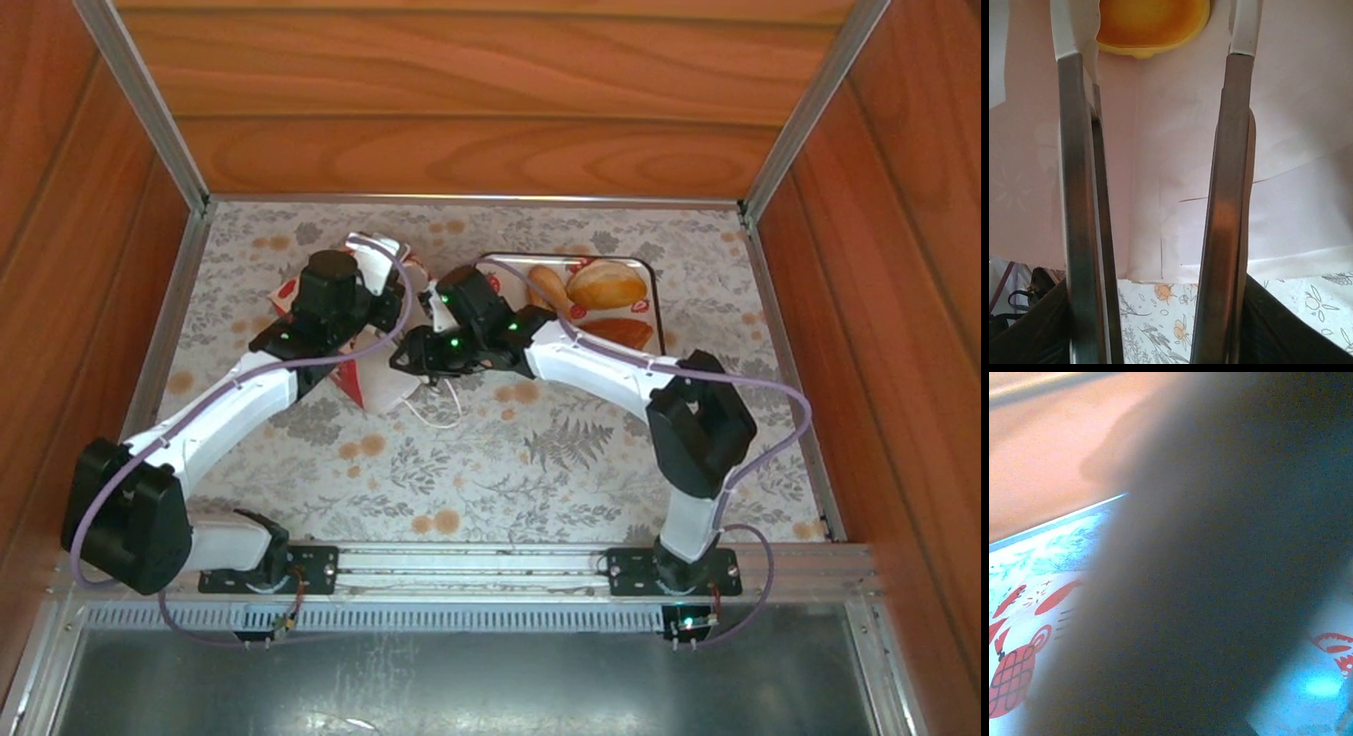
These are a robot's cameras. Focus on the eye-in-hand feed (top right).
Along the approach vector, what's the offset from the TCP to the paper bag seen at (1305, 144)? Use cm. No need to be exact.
11
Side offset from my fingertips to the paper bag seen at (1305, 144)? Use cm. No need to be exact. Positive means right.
+10
